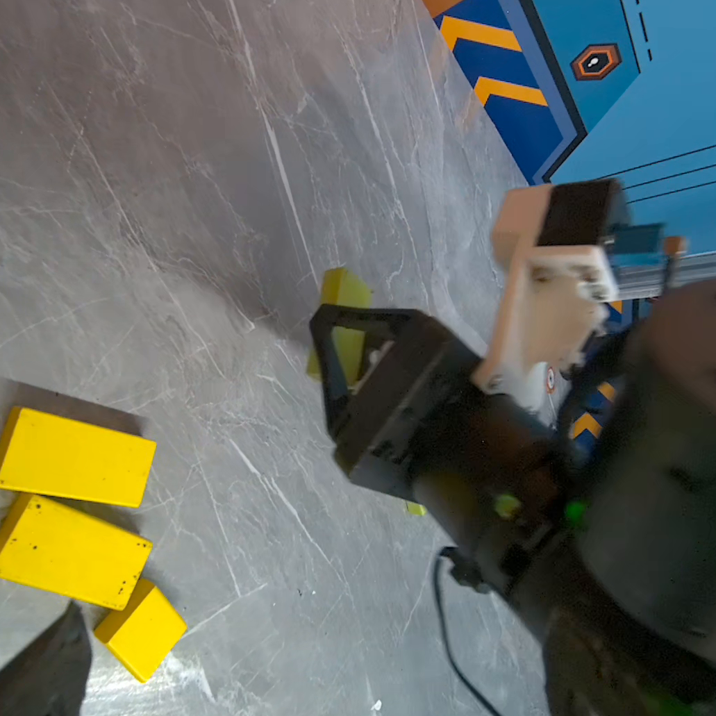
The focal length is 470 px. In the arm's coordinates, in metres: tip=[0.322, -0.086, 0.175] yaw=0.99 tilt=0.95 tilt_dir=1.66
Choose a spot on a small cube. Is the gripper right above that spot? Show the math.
Small cube: pixel (139, 630)
Going straight down, the gripper lands at: (63, 517)
Gap right in the image ≈ 0.034 m
Gap up in the image ≈ -0.054 m
Image right, in the arm's axes = (cos(yaw), sin(yaw)) = (cos(0.99), sin(0.99)) = (0.549, 0.836)
Image up, in the arm's axes = (-sin(yaw), cos(yaw)) = (-0.836, 0.549)
Move = gap right × image right + gap up × image up = 0.034 × (0.549, 0.836) + (-0.054) × (-0.836, 0.549) = (0.064, -0.001) m
Goal = tip + move = (0.322, -0.086) + (0.064, -0.001) = (0.386, -0.087) m
Distance to move = √(0.064² + (-0.001)²) = 0.064 m
Lined up (within 0.02 m)? 0.064 ≥ 0.02, so no
